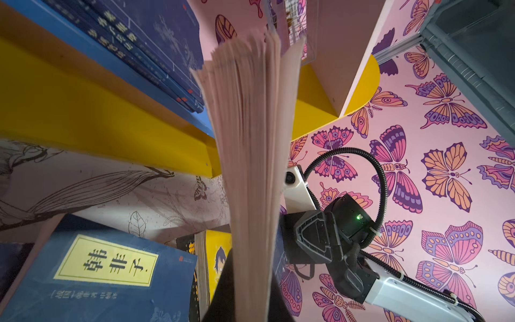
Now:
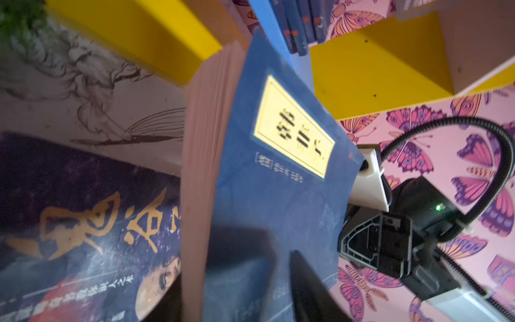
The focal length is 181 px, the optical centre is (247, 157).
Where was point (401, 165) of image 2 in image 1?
[334, 177]
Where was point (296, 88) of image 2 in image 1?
moved
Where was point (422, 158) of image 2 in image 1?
[347, 167]
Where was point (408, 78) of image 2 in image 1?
[307, 111]
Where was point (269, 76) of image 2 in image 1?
moved
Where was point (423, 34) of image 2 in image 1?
[307, 80]
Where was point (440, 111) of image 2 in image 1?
[346, 128]
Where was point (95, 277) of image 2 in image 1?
out of view
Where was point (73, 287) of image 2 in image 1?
out of view
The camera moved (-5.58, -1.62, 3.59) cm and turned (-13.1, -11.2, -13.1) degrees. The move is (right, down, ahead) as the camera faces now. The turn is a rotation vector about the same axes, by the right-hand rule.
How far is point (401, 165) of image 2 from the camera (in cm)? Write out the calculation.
Same point in image 1: (334, 177)
Lens distortion: small
Corrected for the turn = (334, 177) rotated by (13.1, 11.2, 13.1) degrees = (378, 161)
Parallax in x = 378 - 401 = -23 px
Pixels from centre = 378 - 247 = 131 px
Depth = (focal length · move right - pixels from centre · move ahead) / parallax = (181 · (-5.58) - 131 · 3.59) / (-23) = (-1009.98 - 470.29) / (-23) = -1480.27 / (-23) = 64.4 cm
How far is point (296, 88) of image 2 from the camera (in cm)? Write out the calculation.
Same point in image 1: it moved, so can't triangulate
Depth by eye ≈ 9.1 cm
